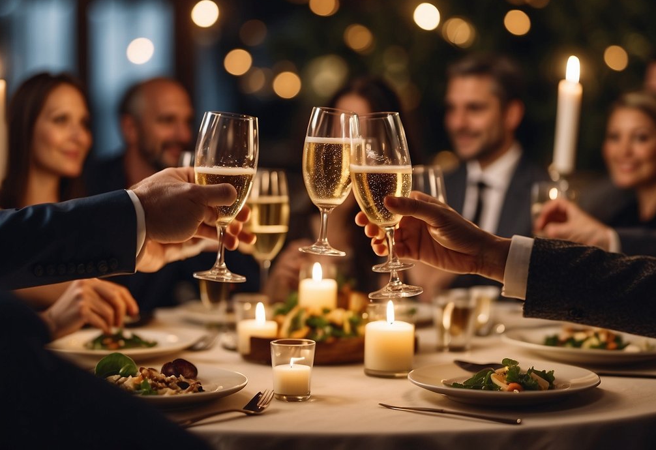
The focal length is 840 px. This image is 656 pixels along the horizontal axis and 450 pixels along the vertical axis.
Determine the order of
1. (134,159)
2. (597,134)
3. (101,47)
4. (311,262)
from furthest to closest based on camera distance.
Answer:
(101,47), (597,134), (134,159), (311,262)

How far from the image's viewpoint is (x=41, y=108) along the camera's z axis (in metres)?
3.52

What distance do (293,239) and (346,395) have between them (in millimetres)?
2157

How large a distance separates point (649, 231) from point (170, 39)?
545 cm

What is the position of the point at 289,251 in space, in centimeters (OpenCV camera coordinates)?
(-13, 9, 286)

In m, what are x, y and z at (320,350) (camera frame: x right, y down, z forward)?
(-0.02, 0.31, 2.09)

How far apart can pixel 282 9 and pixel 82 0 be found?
2556 millimetres

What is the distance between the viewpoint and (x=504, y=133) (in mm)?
4879

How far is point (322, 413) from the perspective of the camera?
1.62 m

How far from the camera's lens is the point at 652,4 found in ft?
21.1

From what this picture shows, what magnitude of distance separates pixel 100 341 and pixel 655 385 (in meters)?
1.34

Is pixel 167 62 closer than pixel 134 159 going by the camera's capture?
No

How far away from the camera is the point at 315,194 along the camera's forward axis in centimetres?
181

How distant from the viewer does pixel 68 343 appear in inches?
85.6

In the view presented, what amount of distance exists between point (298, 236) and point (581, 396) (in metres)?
2.26

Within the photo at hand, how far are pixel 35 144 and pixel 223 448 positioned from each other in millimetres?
2405

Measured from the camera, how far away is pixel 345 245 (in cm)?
366

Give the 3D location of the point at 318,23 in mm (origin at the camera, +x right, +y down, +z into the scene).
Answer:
(-80, -1704, 7049)

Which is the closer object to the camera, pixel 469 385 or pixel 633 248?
pixel 469 385

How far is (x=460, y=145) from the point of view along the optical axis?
4.90 metres

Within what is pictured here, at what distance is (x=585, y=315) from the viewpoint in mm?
1903

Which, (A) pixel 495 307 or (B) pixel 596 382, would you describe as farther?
(A) pixel 495 307

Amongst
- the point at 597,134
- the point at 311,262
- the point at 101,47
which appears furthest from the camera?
the point at 101,47
